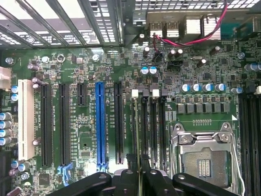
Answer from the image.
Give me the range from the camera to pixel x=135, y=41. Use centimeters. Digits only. 18.6
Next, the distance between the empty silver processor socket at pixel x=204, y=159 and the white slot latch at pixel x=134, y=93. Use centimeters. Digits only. 10.9
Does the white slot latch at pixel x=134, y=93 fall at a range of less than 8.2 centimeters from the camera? No
